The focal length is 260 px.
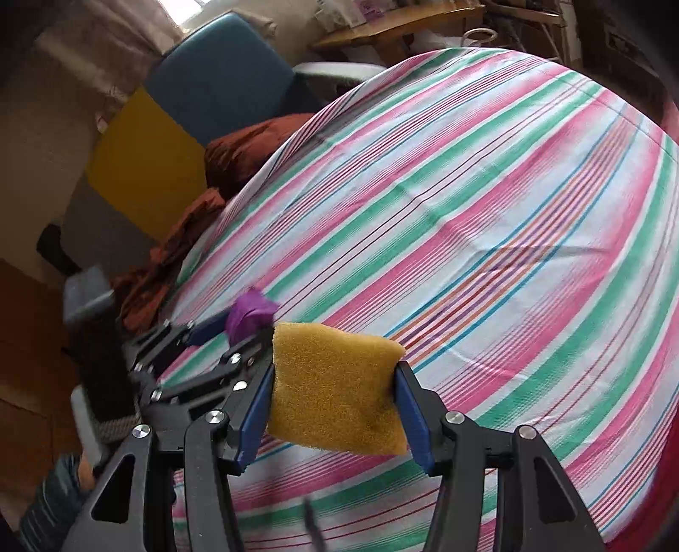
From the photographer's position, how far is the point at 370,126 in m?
0.265

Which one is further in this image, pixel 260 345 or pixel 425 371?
pixel 260 345

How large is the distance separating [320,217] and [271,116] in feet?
2.205

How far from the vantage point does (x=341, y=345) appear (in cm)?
10.8

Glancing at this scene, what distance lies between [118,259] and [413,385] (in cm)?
113.3

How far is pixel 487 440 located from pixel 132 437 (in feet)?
0.360

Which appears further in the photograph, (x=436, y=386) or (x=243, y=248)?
(x=243, y=248)

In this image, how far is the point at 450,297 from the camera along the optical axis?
0.158 m

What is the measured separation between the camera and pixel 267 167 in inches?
12.02

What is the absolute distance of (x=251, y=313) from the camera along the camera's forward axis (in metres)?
0.189

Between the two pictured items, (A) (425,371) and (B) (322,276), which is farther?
(B) (322,276)

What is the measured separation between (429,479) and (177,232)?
15.42 inches

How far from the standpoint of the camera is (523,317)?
128 millimetres

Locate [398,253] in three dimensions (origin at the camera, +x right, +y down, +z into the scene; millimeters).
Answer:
(48, -32, 189)

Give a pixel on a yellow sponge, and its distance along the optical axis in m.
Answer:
(335, 391), 0.105 m

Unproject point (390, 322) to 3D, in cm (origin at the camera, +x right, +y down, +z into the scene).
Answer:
(3.8, 1.8, 17.2)

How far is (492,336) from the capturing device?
13.4 centimetres

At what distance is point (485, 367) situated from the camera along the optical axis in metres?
0.131
